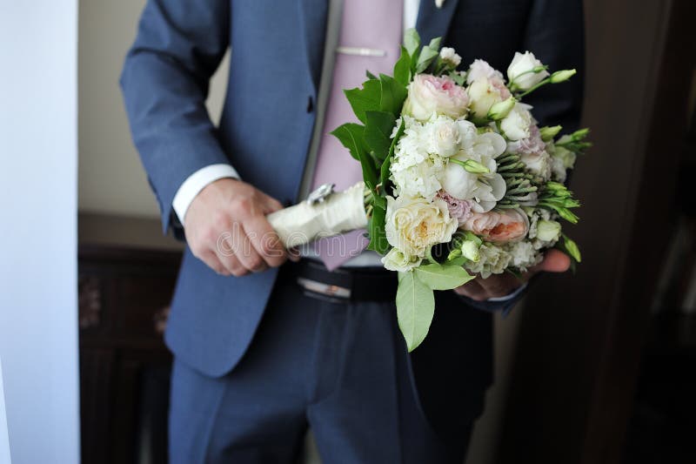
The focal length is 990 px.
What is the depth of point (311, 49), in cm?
105.5
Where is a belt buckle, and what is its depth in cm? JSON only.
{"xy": [324, 288], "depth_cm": 107.5}
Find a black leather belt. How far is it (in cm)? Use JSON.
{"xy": [344, 281], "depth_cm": 106.5}
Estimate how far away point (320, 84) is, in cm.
108.4
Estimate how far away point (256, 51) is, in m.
1.10
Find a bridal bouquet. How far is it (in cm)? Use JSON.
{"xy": [451, 176], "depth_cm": 87.5}
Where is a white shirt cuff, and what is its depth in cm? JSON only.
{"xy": [198, 186], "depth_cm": 104.4}
